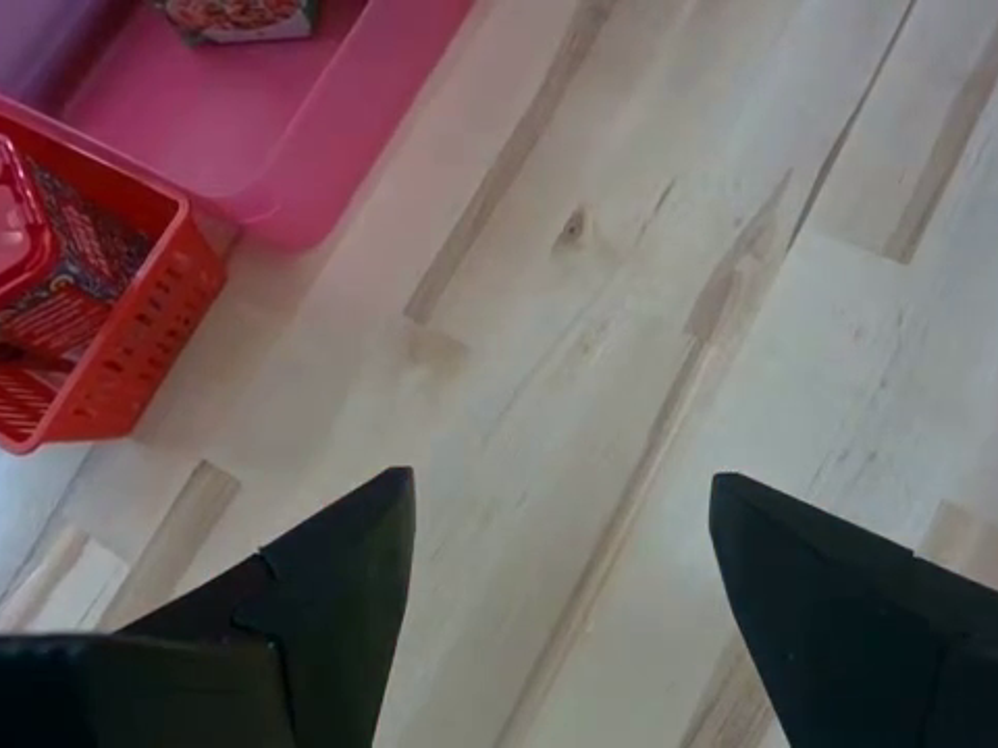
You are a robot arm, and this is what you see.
Operator: Required end-effector translation to the red-lidded box at (32, 258)?
Robot: left by 17.1 cm, up by 1.7 cm and forward by 13.0 cm
Operator: Say how far the tool tip is from the pink bin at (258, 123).
Robot: 29.3 cm
